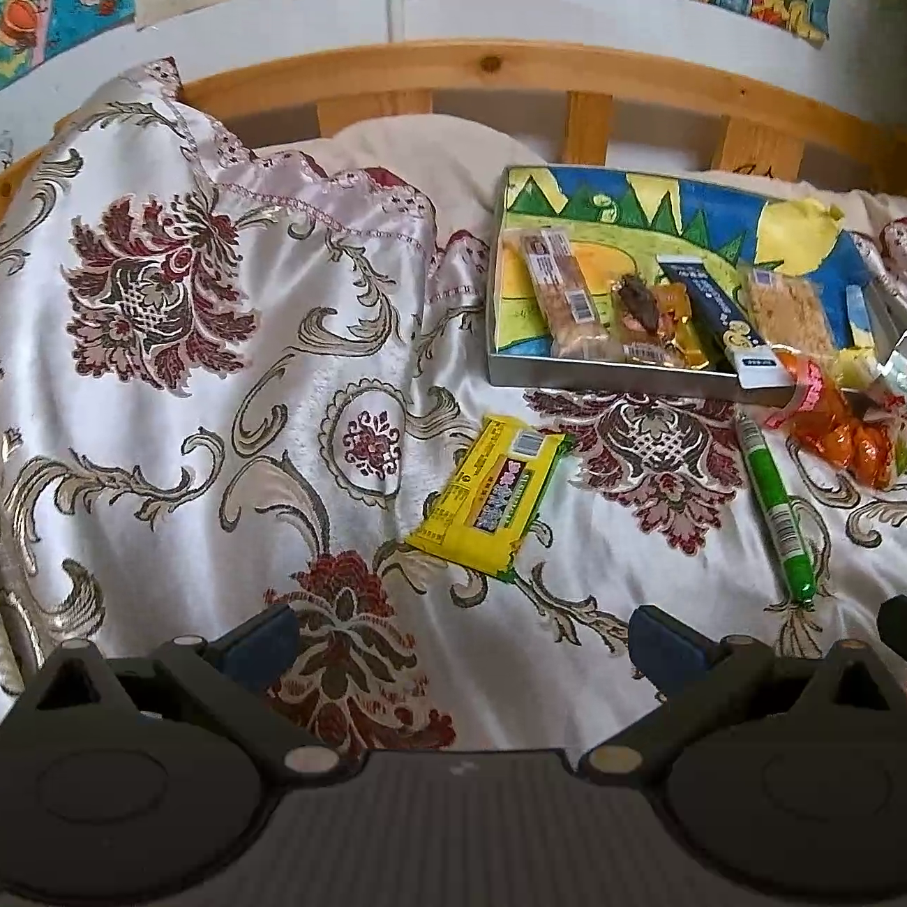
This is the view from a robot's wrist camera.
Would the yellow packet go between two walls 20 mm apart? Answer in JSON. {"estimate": false}
